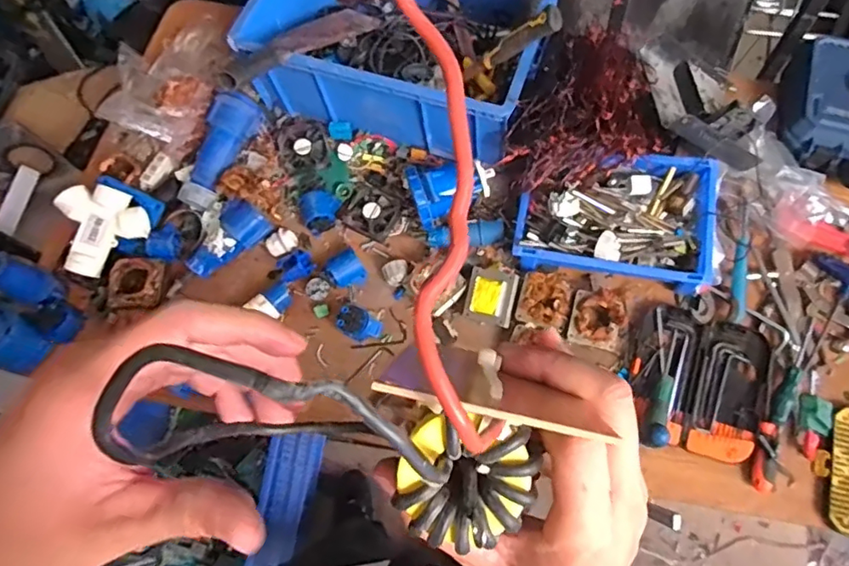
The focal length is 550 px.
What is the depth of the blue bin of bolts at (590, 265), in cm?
90.9
